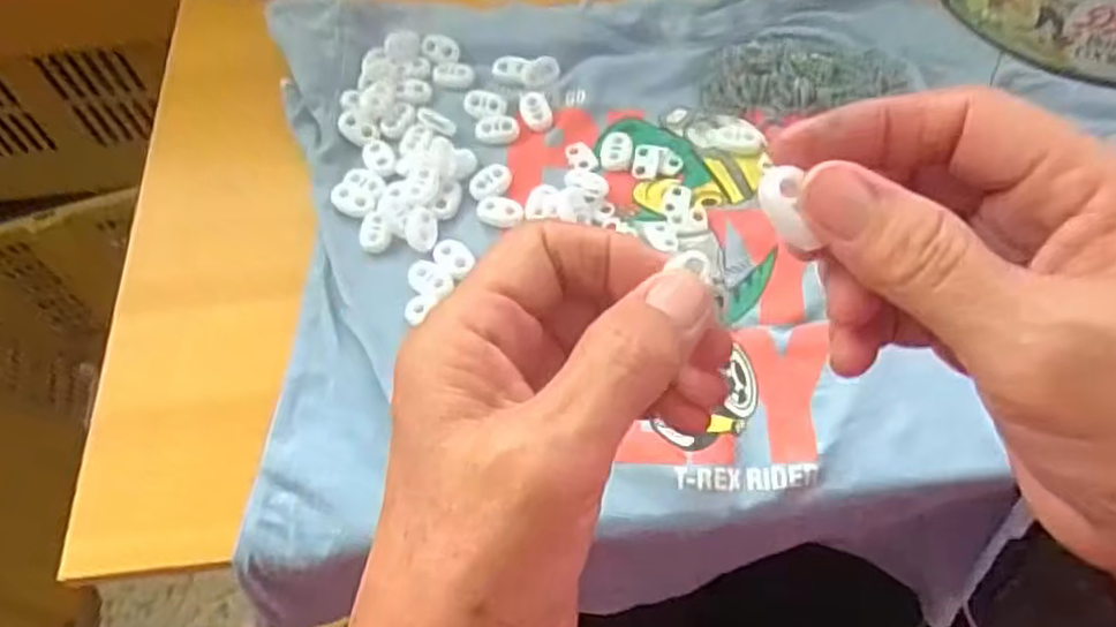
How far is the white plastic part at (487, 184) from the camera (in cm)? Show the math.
Edge pixels: (469, 182), (511, 182)
Real span ≈ 2.1 cm
Span in pixels = 511 - 469 = 42 px
Focal length ≈ 800 px
Distance = focal length * real span / span in pixels = 800 * 2.1 / 42 = 40.0 cm
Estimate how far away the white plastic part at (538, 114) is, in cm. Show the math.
Edge pixels: (536, 91), (536, 131)
Real span ≈ 2.1 cm
Span in pixels = 131 - 91 = 40 px
Distance = focal length * real span / span in pixels = 800 * 2.1 / 40 = 42.0 cm
